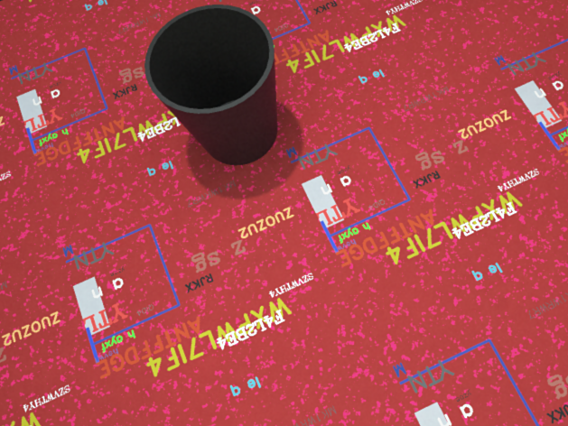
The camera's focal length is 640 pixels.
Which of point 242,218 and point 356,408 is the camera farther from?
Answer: Point 242,218.
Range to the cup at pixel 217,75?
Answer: ~465 mm.
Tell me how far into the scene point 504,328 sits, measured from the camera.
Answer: ~399 mm.
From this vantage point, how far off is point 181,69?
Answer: ~441 mm.
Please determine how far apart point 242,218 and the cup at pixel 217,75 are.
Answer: ~105 mm.
